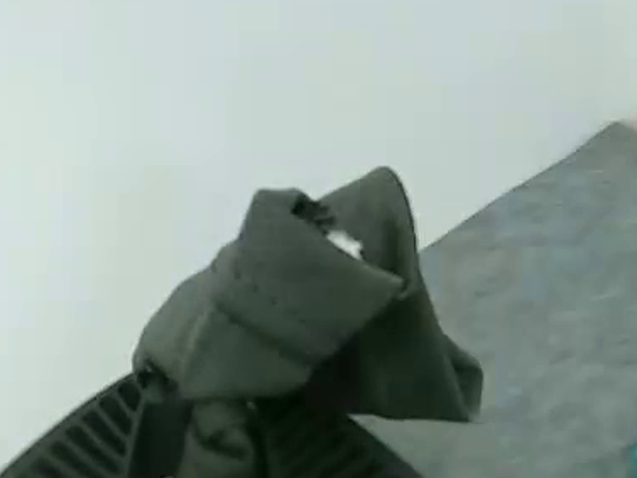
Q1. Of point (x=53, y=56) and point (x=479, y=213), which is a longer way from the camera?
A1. point (x=479, y=213)

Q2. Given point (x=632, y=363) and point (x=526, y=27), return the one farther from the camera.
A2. point (x=526, y=27)

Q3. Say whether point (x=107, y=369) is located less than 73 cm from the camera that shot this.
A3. Yes

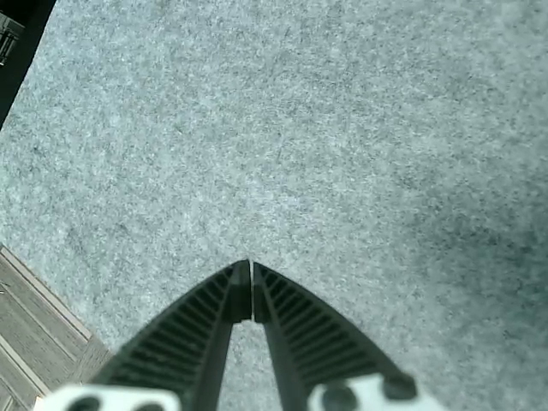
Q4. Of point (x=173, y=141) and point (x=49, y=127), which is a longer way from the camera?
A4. point (x=49, y=127)

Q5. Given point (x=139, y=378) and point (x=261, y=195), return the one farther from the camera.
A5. point (x=261, y=195)

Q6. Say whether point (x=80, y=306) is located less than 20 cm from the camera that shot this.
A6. No

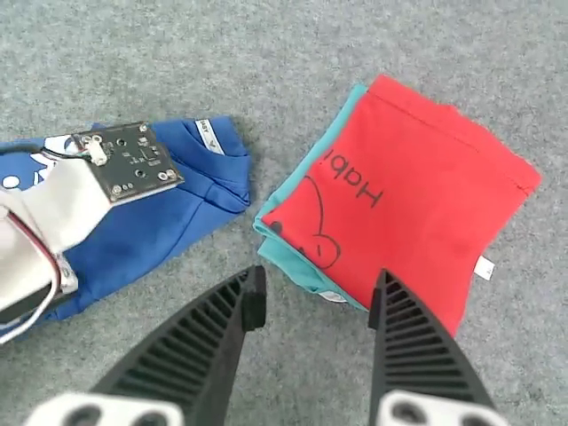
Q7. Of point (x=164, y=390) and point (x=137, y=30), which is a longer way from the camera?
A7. point (x=137, y=30)

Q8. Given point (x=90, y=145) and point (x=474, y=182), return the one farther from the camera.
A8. point (x=474, y=182)

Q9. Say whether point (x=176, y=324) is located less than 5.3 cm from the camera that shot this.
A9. No

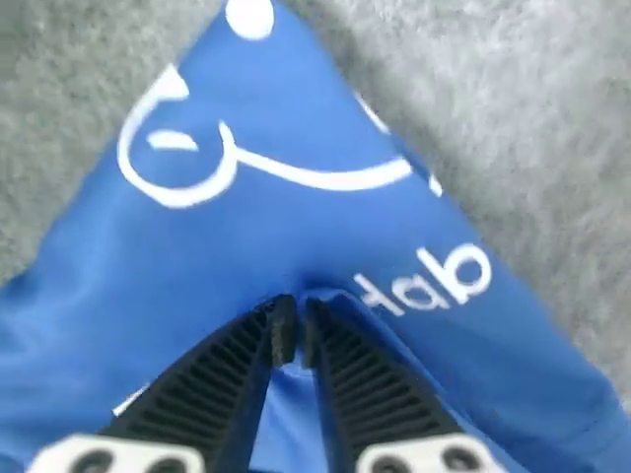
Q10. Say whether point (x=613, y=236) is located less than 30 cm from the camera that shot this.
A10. Yes

